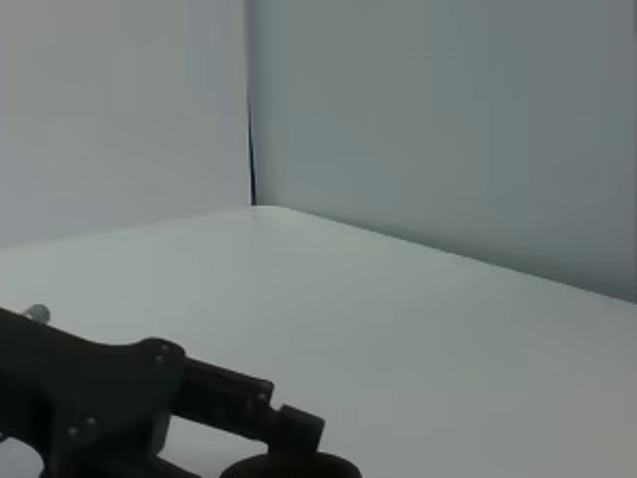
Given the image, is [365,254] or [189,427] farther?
[365,254]

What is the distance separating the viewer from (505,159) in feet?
2.74

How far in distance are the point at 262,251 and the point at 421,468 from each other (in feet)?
1.27

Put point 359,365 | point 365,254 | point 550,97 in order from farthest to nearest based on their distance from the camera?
point 365,254
point 550,97
point 359,365

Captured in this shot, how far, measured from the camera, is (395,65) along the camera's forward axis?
0.90 metres

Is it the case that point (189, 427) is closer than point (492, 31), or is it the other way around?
point (189, 427)

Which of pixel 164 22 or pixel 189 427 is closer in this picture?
pixel 189 427

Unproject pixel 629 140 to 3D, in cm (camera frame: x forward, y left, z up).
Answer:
(75.5, -17.8, 5.7)

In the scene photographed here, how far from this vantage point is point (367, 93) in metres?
0.93

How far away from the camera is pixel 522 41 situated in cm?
80.6

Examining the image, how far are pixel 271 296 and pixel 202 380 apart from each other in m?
0.31

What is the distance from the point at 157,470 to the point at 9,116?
0.54 metres

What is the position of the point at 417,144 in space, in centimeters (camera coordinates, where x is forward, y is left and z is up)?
(90.0, -6.8, 6.5)

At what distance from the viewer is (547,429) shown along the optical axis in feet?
1.89

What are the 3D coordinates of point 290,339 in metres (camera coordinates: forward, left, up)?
(0.713, 0.015, -0.055)

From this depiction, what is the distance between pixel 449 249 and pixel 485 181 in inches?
2.55

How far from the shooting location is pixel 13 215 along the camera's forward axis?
93.4 centimetres

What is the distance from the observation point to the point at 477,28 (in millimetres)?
833

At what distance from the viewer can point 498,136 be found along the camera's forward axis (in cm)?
83.7

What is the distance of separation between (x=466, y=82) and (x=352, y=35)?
0.12m

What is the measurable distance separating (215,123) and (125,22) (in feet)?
0.37

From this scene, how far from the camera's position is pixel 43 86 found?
92.8cm

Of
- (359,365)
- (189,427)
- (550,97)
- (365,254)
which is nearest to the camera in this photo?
(189,427)
